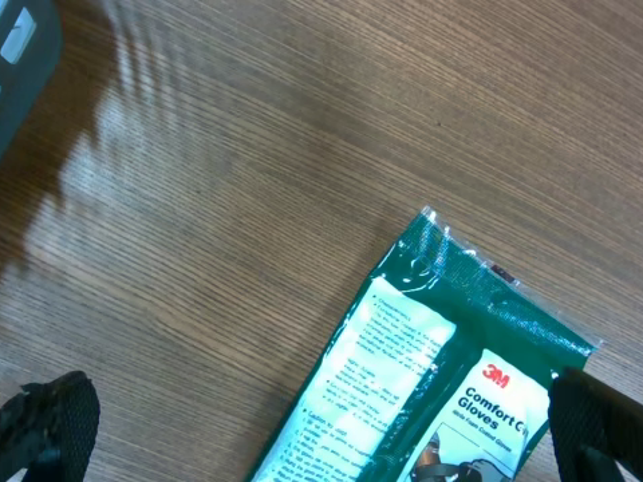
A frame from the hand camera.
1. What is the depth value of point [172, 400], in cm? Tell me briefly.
Estimated at 22.7cm.
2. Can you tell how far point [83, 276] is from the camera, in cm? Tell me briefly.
It's 22.3cm away.
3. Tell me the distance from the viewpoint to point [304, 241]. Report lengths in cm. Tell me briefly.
24.0cm.
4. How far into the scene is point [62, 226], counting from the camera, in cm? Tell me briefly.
Around 22.2cm.
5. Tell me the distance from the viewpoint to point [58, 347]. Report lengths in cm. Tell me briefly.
Maybe 22.0cm.
